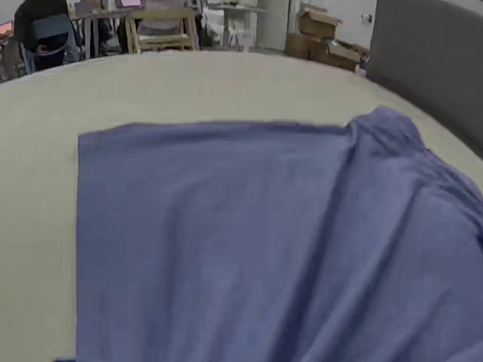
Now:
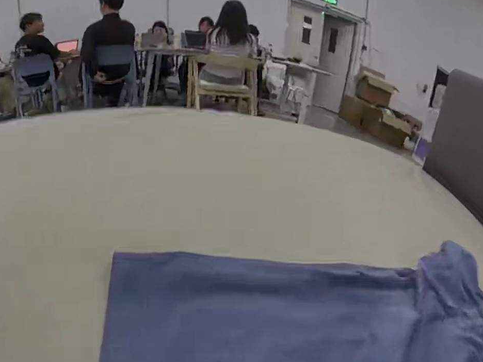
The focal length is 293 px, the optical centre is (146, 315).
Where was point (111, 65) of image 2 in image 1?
[49, 37]
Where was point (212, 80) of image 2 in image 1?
[151, 34]
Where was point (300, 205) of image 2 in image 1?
[237, 96]
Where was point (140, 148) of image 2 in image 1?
[89, 84]
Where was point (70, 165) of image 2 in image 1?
[29, 107]
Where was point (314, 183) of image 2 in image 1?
[250, 84]
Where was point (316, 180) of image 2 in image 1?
[252, 83]
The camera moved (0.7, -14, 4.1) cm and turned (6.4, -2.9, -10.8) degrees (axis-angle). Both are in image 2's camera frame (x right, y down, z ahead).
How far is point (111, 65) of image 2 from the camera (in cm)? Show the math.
Match in image 1: (49, 37)
Lens distortion: too large to triangulate
Estimated depth ≈ 193.4 cm
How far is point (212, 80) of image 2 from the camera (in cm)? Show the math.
Match in image 1: (151, 34)
Lens distortion: too large to triangulate
Estimated depth ≈ 197.4 cm
